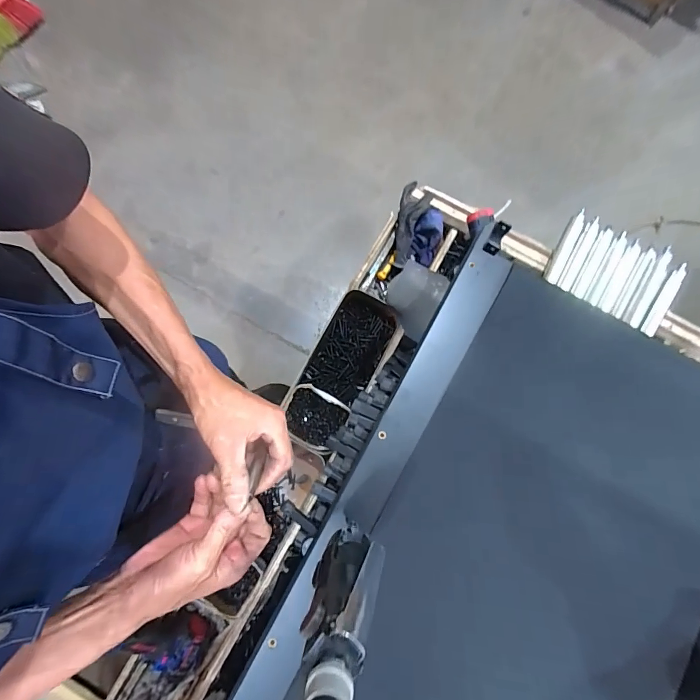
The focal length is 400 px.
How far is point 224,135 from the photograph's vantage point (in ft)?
5.401

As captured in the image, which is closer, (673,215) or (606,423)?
(606,423)

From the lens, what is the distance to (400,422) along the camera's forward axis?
49.3cm

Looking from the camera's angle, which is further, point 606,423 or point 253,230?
point 253,230

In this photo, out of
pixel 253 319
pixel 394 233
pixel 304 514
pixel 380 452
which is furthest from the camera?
pixel 253 319

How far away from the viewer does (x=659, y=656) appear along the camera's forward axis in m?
0.427

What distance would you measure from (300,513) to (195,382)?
42.3cm

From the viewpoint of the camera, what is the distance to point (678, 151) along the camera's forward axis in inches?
62.86

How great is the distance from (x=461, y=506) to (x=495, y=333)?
236mm

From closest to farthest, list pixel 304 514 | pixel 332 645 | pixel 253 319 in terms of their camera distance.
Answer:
1. pixel 332 645
2. pixel 304 514
3. pixel 253 319

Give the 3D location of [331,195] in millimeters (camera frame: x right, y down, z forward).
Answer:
(-76, -646, 1650)

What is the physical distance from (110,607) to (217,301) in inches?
47.64

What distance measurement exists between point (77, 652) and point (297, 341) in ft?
3.768

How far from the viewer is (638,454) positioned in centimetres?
49.4

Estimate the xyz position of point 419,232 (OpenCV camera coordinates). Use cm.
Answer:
(15.8, -26.8, 90.4)

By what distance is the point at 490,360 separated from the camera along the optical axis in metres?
0.533

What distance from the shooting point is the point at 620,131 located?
159.8cm

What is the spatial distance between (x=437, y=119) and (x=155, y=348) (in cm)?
165.9

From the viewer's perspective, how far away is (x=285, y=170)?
1.627m

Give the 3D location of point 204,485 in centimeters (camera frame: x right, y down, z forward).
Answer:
(-14.4, 13.4, 39.1)

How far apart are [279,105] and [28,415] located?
5.585ft

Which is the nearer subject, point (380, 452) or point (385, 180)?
point (380, 452)

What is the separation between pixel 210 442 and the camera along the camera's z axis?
0.378 meters
